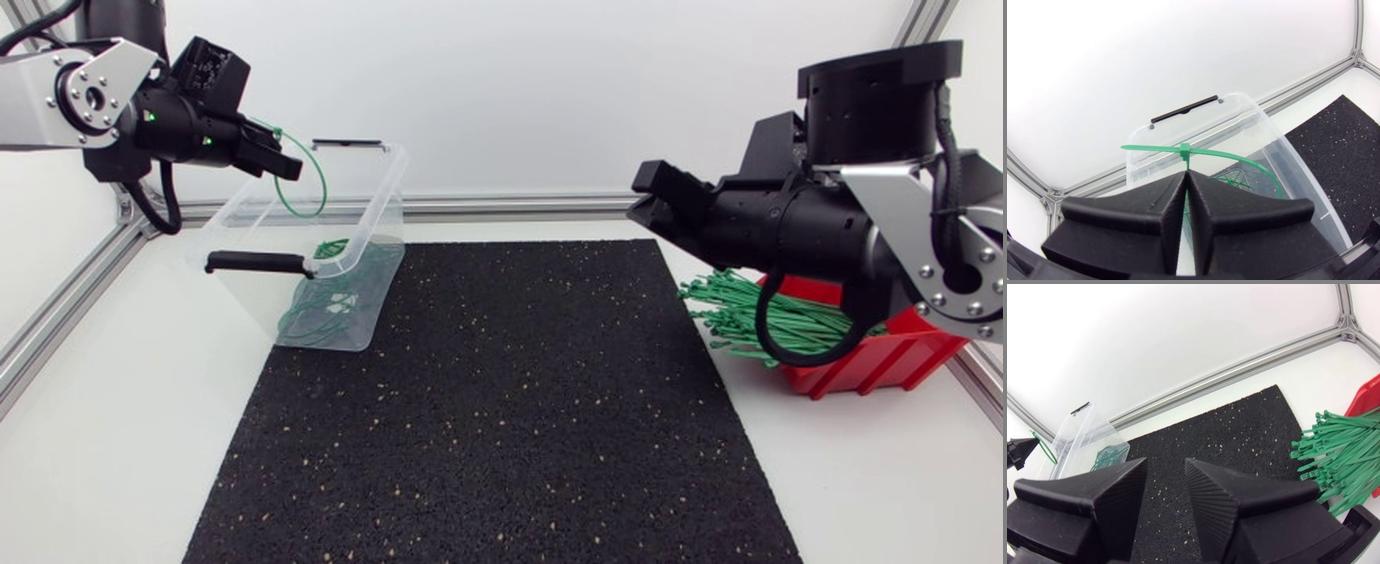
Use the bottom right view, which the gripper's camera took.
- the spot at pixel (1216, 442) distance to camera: 0.383 meters
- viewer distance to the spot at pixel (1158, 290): 0.323 meters
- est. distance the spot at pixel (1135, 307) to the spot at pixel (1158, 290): 0.072 meters
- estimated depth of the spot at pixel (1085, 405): 0.417 meters
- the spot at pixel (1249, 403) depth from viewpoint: 0.400 meters
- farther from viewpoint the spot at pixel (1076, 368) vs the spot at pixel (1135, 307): the spot at pixel (1076, 368)
